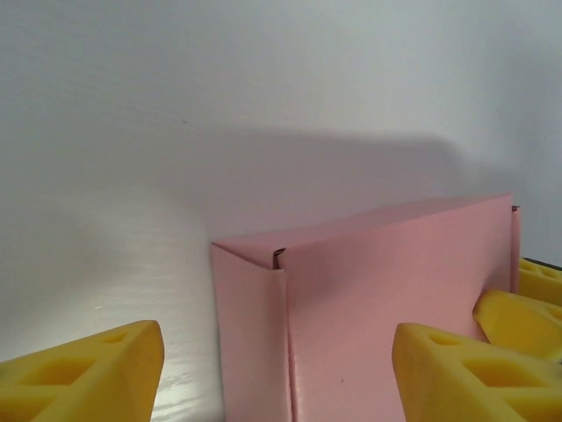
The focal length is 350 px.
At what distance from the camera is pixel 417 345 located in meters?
0.078

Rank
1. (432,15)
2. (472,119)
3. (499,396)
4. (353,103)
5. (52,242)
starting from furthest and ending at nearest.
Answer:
(472,119) → (432,15) → (353,103) → (52,242) → (499,396)

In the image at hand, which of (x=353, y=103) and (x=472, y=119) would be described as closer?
(x=353, y=103)

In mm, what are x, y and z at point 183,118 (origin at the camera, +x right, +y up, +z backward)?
(-33, 32, -119)

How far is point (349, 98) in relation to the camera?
163 mm

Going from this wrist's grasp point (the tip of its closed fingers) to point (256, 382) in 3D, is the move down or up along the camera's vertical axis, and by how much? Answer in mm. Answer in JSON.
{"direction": "down", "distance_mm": 24}

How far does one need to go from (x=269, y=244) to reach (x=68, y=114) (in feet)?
0.236

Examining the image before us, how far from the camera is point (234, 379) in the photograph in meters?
0.129

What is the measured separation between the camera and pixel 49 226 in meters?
0.100

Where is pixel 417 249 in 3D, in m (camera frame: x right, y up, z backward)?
(0.057, -0.016, -0.140)

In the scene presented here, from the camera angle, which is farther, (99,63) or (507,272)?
(507,272)

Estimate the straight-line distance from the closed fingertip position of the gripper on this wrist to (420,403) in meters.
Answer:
0.035

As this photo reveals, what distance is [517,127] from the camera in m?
0.269

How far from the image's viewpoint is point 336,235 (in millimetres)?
117

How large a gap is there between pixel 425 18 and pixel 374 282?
0.154 meters

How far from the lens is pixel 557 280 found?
7.60 inches

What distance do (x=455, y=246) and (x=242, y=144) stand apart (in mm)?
107

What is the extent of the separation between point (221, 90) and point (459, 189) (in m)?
0.178

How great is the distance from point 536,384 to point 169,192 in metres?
0.109

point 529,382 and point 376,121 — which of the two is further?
point 376,121

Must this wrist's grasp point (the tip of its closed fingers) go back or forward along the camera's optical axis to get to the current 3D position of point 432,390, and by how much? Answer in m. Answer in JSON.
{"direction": "back", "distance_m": 0.022}

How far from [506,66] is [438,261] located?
0.187 m

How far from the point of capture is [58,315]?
10.4cm

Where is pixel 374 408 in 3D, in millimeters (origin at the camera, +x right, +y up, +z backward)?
(38, -77, -133)

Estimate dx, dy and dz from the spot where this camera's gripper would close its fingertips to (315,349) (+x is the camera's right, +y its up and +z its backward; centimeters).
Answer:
(1.0, -1.0, -1.8)

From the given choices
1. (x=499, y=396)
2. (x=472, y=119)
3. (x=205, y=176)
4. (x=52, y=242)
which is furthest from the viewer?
(x=472, y=119)

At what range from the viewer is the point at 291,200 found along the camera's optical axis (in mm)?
149
